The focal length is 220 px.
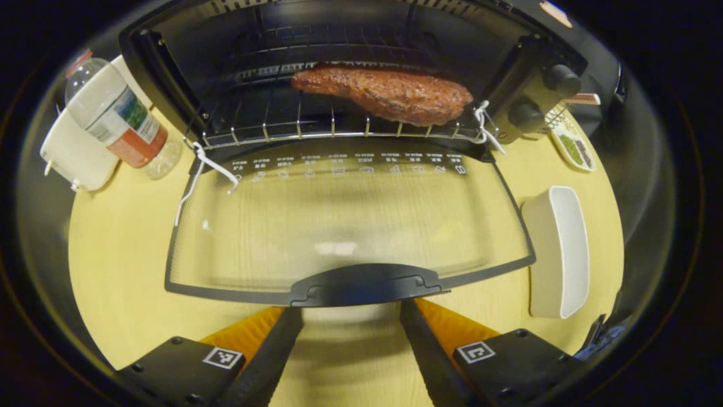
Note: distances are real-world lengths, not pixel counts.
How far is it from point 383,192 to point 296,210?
0.073 meters

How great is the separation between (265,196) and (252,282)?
8.1cm

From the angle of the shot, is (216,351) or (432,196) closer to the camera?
(216,351)

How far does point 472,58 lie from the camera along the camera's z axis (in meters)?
0.110

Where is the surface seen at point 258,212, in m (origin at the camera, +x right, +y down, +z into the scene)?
(-0.084, 0.009, 0.165)

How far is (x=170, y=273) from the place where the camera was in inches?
5.02

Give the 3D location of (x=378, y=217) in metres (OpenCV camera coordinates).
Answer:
(0.013, 0.013, 0.174)

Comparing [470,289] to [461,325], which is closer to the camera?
[461,325]

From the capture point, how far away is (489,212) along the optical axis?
0.186 metres

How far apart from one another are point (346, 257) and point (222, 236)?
10.5 cm

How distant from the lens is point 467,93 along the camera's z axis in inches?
5.28

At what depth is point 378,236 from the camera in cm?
16.7

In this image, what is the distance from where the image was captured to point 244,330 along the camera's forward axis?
0.088m

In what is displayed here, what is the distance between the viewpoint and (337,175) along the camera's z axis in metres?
0.184

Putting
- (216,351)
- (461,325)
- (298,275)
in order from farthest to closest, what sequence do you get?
1. (298,275)
2. (461,325)
3. (216,351)

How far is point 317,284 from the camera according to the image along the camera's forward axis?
124mm

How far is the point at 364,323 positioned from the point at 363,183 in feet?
0.421

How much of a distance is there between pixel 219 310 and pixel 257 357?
0.313ft

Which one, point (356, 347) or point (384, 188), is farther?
point (384, 188)

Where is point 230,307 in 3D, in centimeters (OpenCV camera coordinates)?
(-10.2, 9.4, 13.2)

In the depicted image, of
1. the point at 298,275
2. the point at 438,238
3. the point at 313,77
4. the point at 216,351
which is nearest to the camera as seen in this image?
the point at 216,351

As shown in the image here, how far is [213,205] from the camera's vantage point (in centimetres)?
16.2

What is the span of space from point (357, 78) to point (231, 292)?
7.49 inches
